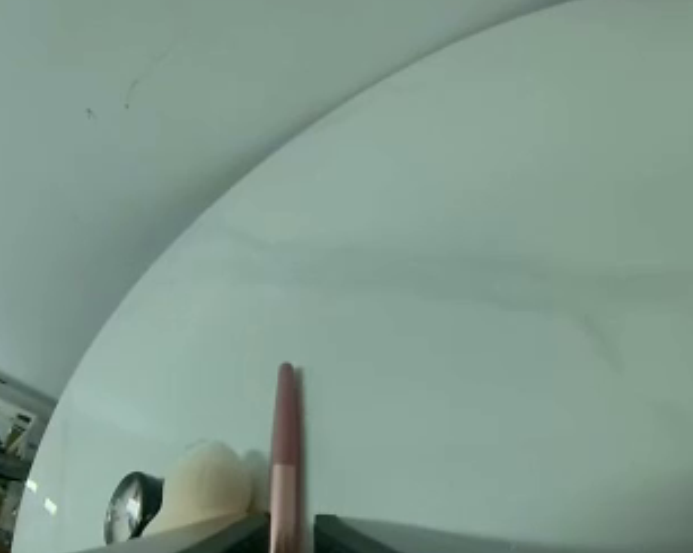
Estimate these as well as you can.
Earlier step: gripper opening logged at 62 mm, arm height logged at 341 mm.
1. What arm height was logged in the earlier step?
341 mm
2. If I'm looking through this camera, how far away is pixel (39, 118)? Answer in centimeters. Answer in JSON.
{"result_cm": 40.1}
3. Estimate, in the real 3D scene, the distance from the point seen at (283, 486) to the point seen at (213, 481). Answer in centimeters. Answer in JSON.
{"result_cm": 2.8}
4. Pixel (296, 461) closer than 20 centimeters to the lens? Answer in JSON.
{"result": true}
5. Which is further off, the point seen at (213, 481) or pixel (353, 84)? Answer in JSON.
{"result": "pixel (353, 84)"}
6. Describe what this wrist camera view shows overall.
The view is mostly a pale, smooth surface with a large curved edge, and a lighter area beyond it. Near the bottom, a slim pinkish stick-like item lies between two dark gripper tips, with a cream object and a dark, shiny object to its left. A bit of clutter is visible at the far left edge.
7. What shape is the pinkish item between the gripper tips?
Long, thin and slightly tapered
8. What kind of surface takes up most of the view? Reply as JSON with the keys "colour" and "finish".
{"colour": "white", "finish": "smooth"}
